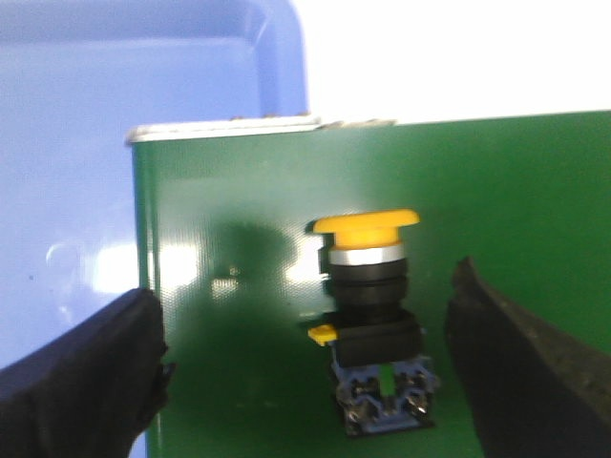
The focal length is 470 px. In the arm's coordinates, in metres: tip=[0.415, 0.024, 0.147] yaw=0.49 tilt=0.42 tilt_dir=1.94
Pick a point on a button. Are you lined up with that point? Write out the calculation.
Button: pixel (368, 286)
Spot straight below the gripper: (291, 308)
Offset right in the image ≈ 0.025 m
Offset up in the image ≈ 0.011 m
Image right, in the arm's axes = (cos(yaw), sin(yaw)) = (cos(0.49), sin(0.49)) = (0.882, 0.471)
Image up, in the arm's axes = (-sin(yaw), cos(yaw)) = (-0.471, 0.882)
Move = offset right × image right + offset up × image up = 0.025 × (0.882, 0.471) + 0.011 × (-0.471, 0.882) = (0.017, 0.021) m
New position = tip + move = (0.415, 0.024) + (0.017, 0.021) = (0.432, 0.045) m
Distance to move = √(0.017² + 0.021²) = 0.027 m
Lined up (within 0.02 m)? 0.027 ≥ 0.02, so no
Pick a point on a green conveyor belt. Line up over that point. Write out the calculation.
Green conveyor belt: pixel (238, 382)
Spot straight below the gripper: (291, 308)
Offset right in the image ≈ -0.018 m
Offset up in the image ≈ -0.027 m
Image right, in the arm's axes = (cos(yaw), sin(yaw)) = (cos(0.49), sin(0.49)) = (0.882, 0.471)
Image up, in the arm's axes = (-sin(yaw), cos(yaw)) = (-0.471, 0.882)
Move = offset right × image right + offset up × image up = -0.018 × (0.882, 0.471) + (-0.027) × (-0.471, 0.882) = (-0.003, -0.032) m
New position = tip + move = (0.415, 0.024) + (-0.003, -0.032) = (0.412, -0.008) m
Distance to move = √((-0.003)² + (-0.032)²) = 0.032 m
Lined up before the move (within 0.02 m)? 0.032 ≥ 0.02, so no
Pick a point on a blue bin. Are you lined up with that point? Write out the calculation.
Blue bin: pixel (68, 142)
Spot straight below the gripper: (291, 308)
Offset right in the image ≈ -0.111 m
Offset up in the image ≈ 0.070 m
Image right, in the arm's axes = (cos(yaw), sin(yaw)) = (cos(0.49), sin(0.49)) = (0.882, 0.471)
Image up, in the arm's axes = (-sin(yaw), cos(yaw)) = (-0.471, 0.882)
Move = offset right × image right + offset up × image up = -0.111 × (0.882, 0.471) + 0.070 × (-0.471, 0.882) = (-0.131, 0.009) m
New position = tip + move = (0.415, 0.024) + (-0.131, 0.009) = (0.284, 0.033) m
Distance to move = √((-0.131)² + 0.009²) = 0.131 m
Lined up (within 0.02 m)? 0.131 ≥ 0.02, so no
